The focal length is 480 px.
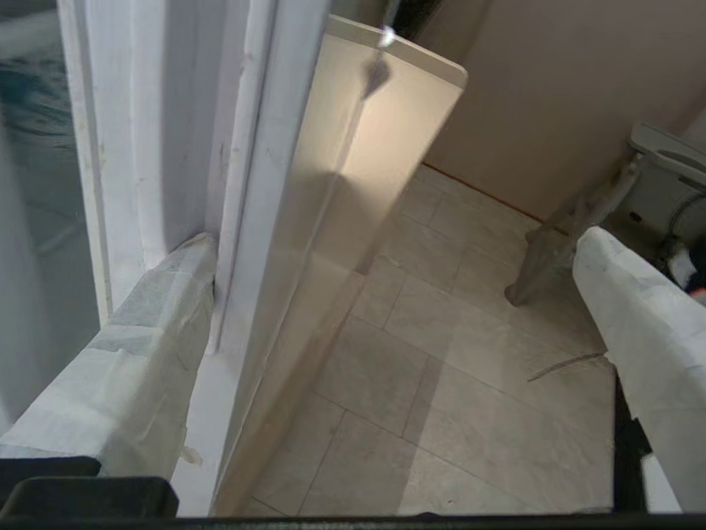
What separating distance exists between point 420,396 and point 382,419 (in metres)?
0.166

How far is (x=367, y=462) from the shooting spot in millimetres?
1279

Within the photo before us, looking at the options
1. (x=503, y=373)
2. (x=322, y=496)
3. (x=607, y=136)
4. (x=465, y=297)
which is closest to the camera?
(x=322, y=496)

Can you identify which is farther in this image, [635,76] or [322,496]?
[635,76]

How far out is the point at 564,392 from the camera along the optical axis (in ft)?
5.669

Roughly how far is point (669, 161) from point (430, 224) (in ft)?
2.926

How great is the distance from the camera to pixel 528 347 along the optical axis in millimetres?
1802

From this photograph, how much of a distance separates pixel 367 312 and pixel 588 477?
89.4 cm

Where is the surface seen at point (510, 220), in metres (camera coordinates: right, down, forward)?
(0.772, -0.217, 2.344)

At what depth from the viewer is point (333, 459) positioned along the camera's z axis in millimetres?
1252

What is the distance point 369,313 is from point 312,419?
0.439 meters

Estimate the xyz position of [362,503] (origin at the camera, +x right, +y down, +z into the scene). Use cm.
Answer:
(2.2, 60.7, 120.8)

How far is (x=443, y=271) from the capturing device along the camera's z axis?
190.0 centimetres

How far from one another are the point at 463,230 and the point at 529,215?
531 millimetres

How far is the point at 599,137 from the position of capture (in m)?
2.161

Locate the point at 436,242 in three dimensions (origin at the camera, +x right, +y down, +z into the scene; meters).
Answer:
(0.347, -0.092, 2.005)

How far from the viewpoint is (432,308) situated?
1.743m

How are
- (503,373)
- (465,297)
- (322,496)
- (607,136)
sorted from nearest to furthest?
(322,496), (503,373), (465,297), (607,136)

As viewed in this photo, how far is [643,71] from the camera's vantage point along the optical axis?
195.1cm

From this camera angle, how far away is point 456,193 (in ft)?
7.596

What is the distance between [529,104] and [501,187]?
447mm

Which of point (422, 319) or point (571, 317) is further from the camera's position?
point (571, 317)

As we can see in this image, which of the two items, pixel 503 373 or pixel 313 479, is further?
pixel 503 373
